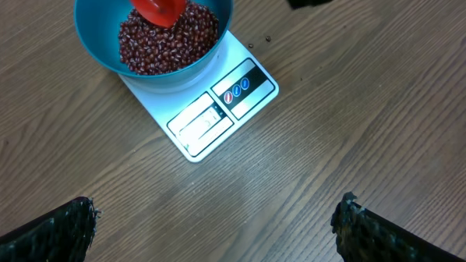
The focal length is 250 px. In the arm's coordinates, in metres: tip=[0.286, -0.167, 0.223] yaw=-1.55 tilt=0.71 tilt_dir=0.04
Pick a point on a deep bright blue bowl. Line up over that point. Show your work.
Deep bright blue bowl: at (103, 5)
Going straight down, the gripper lands at: (219, 194)
Gap right in the image ≈ -0.139 m
Gap up in the image ≈ 0.219 m
Image right, in the arm's axes = (cos(yaw), sin(yaw)) = (cos(-1.55), sin(-1.55)) = (0.021, -1.000)
Image up, in the arm's axes = (-sin(yaw), cos(yaw)) = (1.000, 0.021)
Move = gap right × image right + gap up × image up = -0.139 × (0.021, -1.000) + 0.219 × (1.000, 0.021) = (0.216, 0.144) m
New position = tip + move = (0.286, -0.167) + (0.216, 0.144) = (0.502, -0.023) m
Length of the move = √(0.216² + 0.144²) = 0.260 m
Already lined up (within 0.02 m)? 0.260 ≥ 0.02, so no
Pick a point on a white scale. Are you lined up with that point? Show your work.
White scale: at (202, 107)
Going straight down, the gripper lands at: (219, 194)
Gap right in the image ≈ -0.023 m
Gap up in the image ≈ 0.109 m
Image right, in the arm's axes = (cos(yaw), sin(yaw)) = (cos(-1.55), sin(-1.55)) = (0.021, -1.000)
Image up, in the arm's axes = (-sin(yaw), cos(yaw)) = (1.000, 0.021)
Move = gap right × image right + gap up × image up = -0.023 × (0.021, -1.000) + 0.109 × (1.000, 0.021) = (0.109, 0.025) m
New position = tip + move = (0.286, -0.167) + (0.109, 0.025) = (0.395, -0.142) m
Length of the move = √(0.109² + 0.025²) = 0.112 m
Lined up (within 0.02 m)? 0.112 ≥ 0.02, so no
